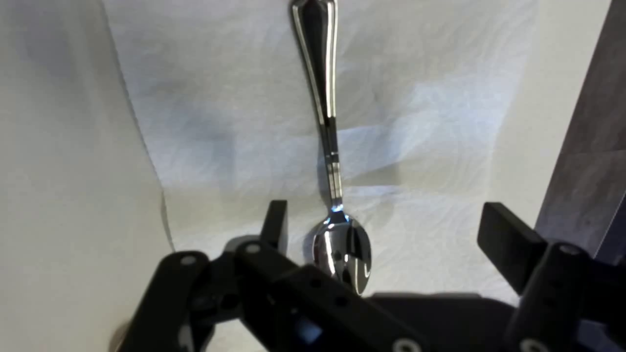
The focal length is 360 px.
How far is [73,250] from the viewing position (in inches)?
7.77

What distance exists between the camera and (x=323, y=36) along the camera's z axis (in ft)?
0.513

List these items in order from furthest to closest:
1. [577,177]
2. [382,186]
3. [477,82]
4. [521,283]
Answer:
[577,177]
[382,186]
[477,82]
[521,283]

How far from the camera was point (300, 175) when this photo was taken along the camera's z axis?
0.189 meters

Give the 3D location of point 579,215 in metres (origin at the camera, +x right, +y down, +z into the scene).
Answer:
(1.022, 0.148, 1.389)

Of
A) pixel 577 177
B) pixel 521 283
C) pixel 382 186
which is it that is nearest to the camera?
pixel 521 283

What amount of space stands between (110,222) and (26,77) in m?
0.078

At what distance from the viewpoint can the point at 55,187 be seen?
17.9 centimetres

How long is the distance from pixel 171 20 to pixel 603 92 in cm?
141.7

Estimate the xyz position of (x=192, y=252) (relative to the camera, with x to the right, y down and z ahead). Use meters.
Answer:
(-0.038, 0.023, 0.110)

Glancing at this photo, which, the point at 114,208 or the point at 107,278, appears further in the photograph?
the point at 107,278

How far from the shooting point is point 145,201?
18.7 centimetres

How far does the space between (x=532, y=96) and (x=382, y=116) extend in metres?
0.080

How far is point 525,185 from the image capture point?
0.213 metres

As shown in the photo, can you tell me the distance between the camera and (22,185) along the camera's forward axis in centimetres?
17.7

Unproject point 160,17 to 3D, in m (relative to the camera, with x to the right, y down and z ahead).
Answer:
(-0.063, -0.066, 0.147)

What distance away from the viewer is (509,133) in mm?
194

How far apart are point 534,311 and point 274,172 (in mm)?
131

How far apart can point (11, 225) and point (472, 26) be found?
24.9cm

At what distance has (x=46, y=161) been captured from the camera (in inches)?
6.77

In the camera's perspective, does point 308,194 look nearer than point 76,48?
No

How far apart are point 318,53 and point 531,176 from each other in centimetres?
14.6

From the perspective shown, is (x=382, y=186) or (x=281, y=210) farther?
(x=382, y=186)
